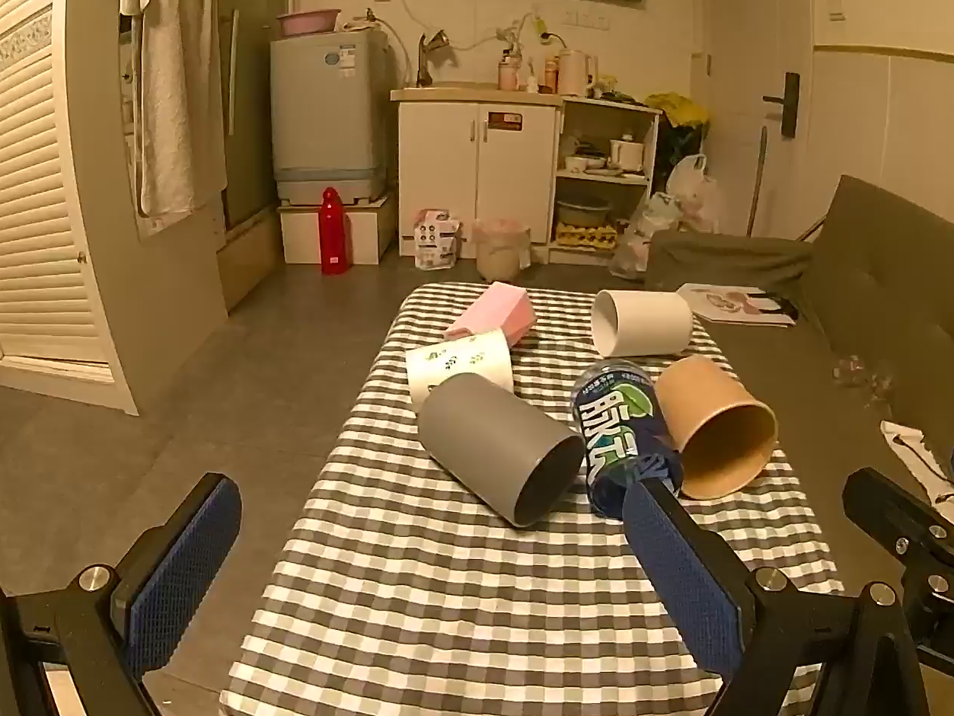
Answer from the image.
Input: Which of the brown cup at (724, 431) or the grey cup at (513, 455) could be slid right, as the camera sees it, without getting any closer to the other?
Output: The brown cup.
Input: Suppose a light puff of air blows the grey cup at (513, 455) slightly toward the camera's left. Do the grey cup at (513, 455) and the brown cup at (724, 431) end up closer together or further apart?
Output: Further apart.
